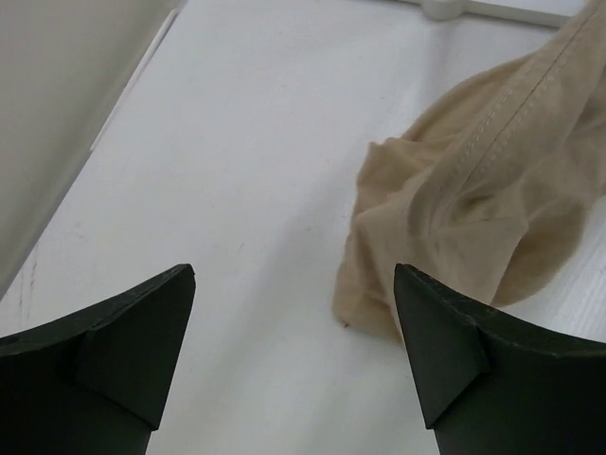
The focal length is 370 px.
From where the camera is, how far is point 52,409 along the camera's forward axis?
2.70 inches

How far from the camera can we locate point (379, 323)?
0.36 m

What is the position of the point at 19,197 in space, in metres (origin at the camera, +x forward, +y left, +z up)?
(0.493, 0.385, 0.047)

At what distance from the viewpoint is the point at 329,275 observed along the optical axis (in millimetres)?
402

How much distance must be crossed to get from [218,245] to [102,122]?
0.894 ft

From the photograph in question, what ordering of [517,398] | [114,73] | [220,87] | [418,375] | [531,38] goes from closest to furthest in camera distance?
[517,398], [418,375], [531,38], [220,87], [114,73]

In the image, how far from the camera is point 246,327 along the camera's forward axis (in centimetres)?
41.3

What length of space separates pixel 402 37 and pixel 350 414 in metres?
0.42

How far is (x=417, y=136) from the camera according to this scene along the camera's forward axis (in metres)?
0.37

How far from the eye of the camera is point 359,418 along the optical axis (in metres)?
0.37

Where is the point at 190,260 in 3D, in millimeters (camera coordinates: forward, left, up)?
(446, 139, -33)

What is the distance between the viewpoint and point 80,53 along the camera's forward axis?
47.1 centimetres

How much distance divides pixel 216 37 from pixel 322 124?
0.684 ft

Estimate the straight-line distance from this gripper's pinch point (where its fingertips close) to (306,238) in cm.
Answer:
26.7

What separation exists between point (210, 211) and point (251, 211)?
0.05 metres

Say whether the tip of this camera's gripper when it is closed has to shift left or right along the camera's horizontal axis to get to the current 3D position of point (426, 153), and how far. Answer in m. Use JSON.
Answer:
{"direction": "right", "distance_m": 0.118}

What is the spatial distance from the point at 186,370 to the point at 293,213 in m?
0.22

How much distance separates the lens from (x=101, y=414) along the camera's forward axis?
8.5cm

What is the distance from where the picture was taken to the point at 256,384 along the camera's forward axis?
1.310 ft

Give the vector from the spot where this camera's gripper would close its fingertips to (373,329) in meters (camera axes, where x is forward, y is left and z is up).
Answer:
(0.221, -0.074, -0.080)

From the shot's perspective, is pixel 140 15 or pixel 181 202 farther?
pixel 140 15

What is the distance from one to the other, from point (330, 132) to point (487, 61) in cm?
18.7

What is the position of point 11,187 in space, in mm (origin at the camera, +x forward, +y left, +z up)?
(479, 384, 59)

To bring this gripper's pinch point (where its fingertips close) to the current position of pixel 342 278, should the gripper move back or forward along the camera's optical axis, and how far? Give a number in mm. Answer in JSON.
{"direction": "forward", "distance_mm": 240}

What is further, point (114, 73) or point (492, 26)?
point (114, 73)

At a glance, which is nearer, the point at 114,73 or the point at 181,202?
the point at 181,202

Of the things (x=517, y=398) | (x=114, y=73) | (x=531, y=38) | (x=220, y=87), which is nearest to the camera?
(x=517, y=398)
